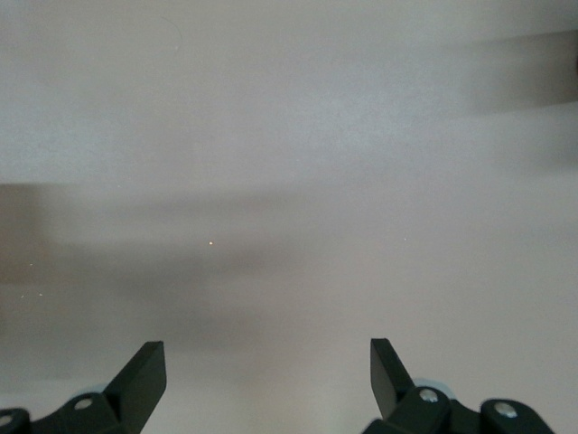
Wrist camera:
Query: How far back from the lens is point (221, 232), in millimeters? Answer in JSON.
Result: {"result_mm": 568}
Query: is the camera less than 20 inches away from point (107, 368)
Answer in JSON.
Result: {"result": false}
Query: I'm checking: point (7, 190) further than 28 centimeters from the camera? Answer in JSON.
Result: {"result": true}
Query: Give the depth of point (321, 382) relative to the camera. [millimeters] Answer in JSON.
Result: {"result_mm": 610}
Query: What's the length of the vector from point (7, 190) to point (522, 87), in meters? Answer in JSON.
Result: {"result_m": 0.821}
